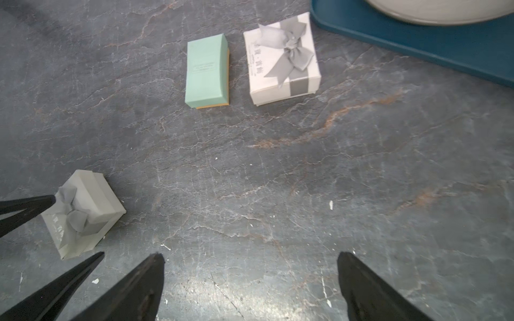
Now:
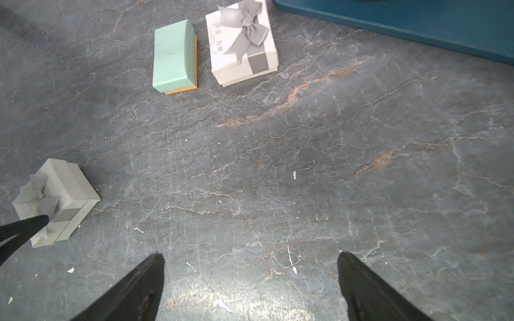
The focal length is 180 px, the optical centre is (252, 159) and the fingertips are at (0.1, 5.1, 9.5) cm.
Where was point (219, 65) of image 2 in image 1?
[258, 87]
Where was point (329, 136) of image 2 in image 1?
[369, 167]
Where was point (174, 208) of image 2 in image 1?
[202, 228]
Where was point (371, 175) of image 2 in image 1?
[414, 212]
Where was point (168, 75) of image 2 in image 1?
[202, 91]
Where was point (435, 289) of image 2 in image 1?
out of view
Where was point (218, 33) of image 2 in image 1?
[258, 53]
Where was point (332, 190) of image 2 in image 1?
[371, 225]
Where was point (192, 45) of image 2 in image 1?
[226, 61]
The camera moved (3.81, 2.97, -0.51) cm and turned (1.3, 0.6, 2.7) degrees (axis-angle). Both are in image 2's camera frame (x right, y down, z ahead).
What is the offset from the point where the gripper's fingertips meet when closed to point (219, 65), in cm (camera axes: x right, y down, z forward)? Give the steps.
Same point in image 1: (258, 87)
Lens distortion: small
Corrected for the turn = (258, 87) rotated by (-1.3, -0.6, -2.7) degrees = (253, 92)
Shift in x = 253 - 219 = 34 px
Pixels from centre = 253 - 252 = 1 px
Depth = (focal length * move right - pixels from centre * move ahead) / shift = (180 * 3.81 - 1 * (-0.51)) / 34 = (685.8 - (-0.51)) / 34 = 686.31 / 34 = 20.2 cm
Right of the camera: about -3.6 cm
Down from the camera: about -9.9 cm
From the fingertips = (right, down, depth) - fingertips = (-3.6, -9.9, 20.2) - (0.1, 5.1, 9.5) = (-3.7, -15.0, 10.7) cm
Would closing now pinch that exact spot? no
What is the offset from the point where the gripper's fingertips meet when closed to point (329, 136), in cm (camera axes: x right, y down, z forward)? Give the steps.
Same point in image 1: (369, 167)
Lens distortion: small
Corrected for the turn = (369, 167) rotated by (-1.3, -0.6, -2.7) degrees = (367, 166)
Shift in x = 367 - 329 = 38 px
Pixels from centre = 367 - 252 = 115 px
Depth = (focal length * move right - pixels from centre * move ahead) / shift = (180 * 3.81 - 115 * (-0.51)) / 38 = (685.8 - (-58.65)) / 38 = 744.45 / 38 = 19.6 cm
Right of the camera = (x - centre x) * depth / focal length = (329 - 252) * 19.6 / 180 = 8.4 cm
Down from the camera = (y - centre y) * depth / focal length = (136 - 159) * 19.6 / 180 = -2.5 cm
From the fingertips = (right, down, depth) - fingertips = (8.4, -2.5, 19.6) - (0.1, 5.1, 9.5) = (8.3, -7.6, 10.1) cm
Would closing now pinch that exact spot? no
